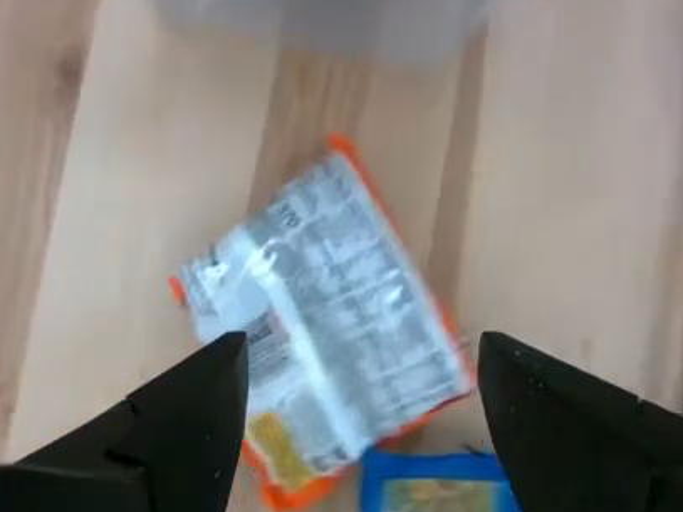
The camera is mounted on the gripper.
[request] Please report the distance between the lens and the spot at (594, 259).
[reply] 0.299 m
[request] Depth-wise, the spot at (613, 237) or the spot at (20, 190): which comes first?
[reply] the spot at (20, 190)
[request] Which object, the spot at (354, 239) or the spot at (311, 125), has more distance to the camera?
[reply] the spot at (311, 125)
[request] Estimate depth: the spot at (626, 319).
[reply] 0.301 m
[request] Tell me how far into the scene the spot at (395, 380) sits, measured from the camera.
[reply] 0.229 m
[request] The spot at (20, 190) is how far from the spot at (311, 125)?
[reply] 0.143 m
